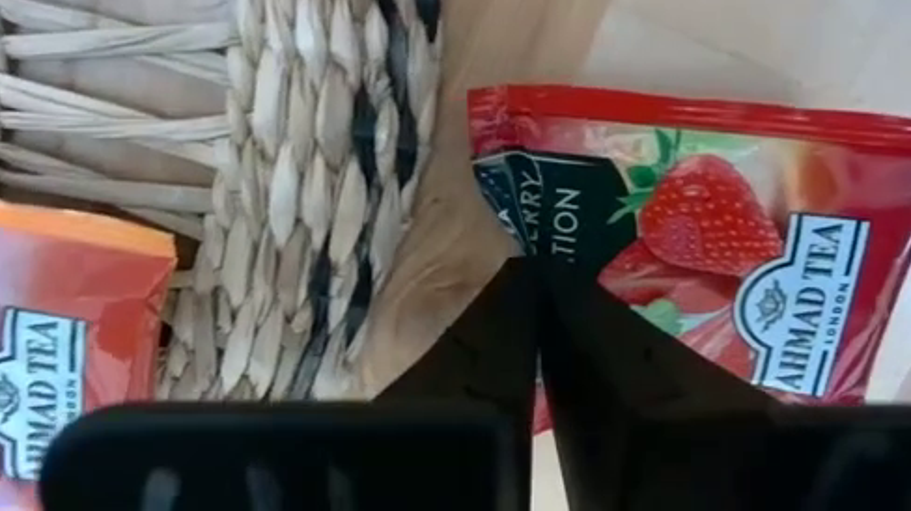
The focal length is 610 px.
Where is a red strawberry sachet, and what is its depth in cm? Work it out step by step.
Position in the image: (736, 211)
Opposite edges: (506, 228), (908, 264)
Size in the image = sqrt((908 - 506)**2 + (264 - 228)**2) = 404 px
Physical size ~ 6.8 cm
Depth = focal length * physical size / size in the image = 610 * 6.8 / 404 = 10.3 cm
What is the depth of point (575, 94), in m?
0.092
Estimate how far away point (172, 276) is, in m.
0.091
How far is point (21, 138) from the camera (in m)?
0.085
